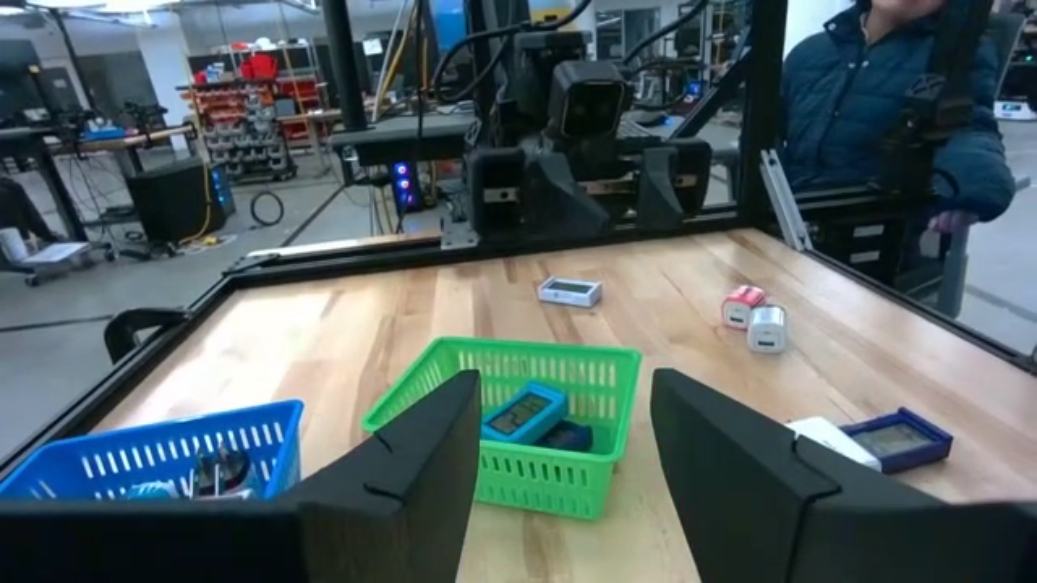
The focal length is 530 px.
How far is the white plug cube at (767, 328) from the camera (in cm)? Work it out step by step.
Actual size ≈ 3.8 cm
Edge pixels: (767, 306), (767, 352)
Size in pixels = 352 − 306 = 46 px
Depth = focal length × actual size ÷ size in pixels = 530 × 3.8 ÷ 46 = 43.8 cm
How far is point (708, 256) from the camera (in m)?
0.652
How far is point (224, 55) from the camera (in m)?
4.211
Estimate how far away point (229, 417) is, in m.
0.325
